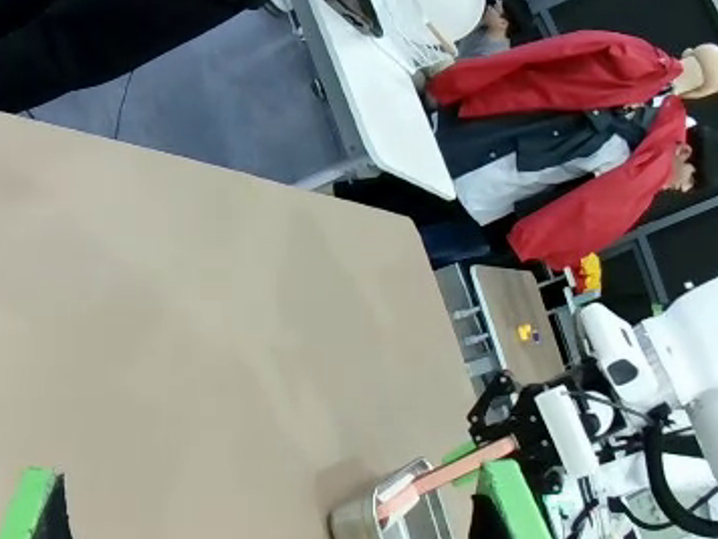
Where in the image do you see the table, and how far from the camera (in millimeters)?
(25, 332), 419 millimeters

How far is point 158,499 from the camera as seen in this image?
0.47 meters

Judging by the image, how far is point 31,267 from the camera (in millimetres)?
443

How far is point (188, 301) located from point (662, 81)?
5.453 feet

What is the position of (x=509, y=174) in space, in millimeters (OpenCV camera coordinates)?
(427, -265, 2032)

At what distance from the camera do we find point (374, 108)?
4.610 ft

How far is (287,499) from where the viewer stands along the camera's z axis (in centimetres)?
61.7

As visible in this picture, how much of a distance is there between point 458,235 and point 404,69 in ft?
1.96

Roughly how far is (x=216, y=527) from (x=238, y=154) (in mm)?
2223

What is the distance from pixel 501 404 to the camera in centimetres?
68.6

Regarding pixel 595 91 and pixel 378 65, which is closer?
pixel 378 65

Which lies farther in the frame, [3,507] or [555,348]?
[555,348]

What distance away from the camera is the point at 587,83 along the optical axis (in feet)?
6.35

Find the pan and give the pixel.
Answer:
(390,537)

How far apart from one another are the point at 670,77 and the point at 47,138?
69.65 inches

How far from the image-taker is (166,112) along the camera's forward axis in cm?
229.0

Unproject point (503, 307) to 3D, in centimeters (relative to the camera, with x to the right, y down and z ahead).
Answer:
(44.3, 11.5, 221.2)

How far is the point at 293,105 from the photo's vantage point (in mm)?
3291

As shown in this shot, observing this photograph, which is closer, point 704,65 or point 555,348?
point 704,65
